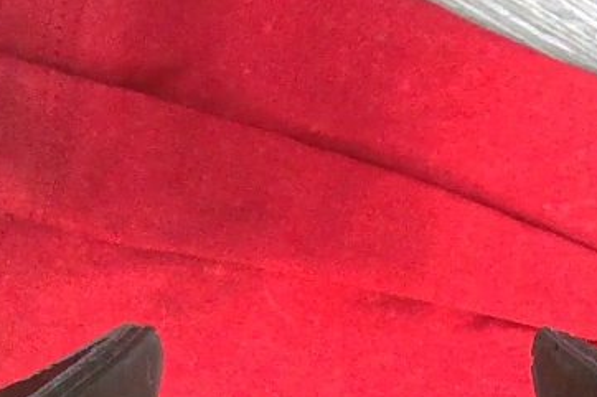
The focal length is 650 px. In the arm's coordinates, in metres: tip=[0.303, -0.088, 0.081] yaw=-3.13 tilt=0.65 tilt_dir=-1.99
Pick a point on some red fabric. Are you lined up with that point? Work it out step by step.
Red fabric: at (202, 132)
Spot straight below the gripper: (293, 273)
Offset right in the picture ≈ -0.025 m
Offset up in the picture ≈ 0.043 m
Picture right, in the arm's axes = (cos(yaw), sin(yaw)) = (cos(-3.13), sin(-3.13)) = (-1.000, -0.012)
Picture up, in the arm's axes = (-sin(yaw), cos(yaw)) = (0.012, -1.000)
Move = offset right × picture right + offset up × picture up = -0.025 × (-1.000, -0.012) + 0.043 × (0.012, -1.000) = (0.026, -0.043) m
Target = tip + move = (0.303, -0.088) + (0.026, -0.043) = (0.329, -0.131) m
Distance to move = √(0.026² + (-0.043)²) = 0.050 m
Lined up (within 0.02 m)? 0.050 ≥ 0.02, so no
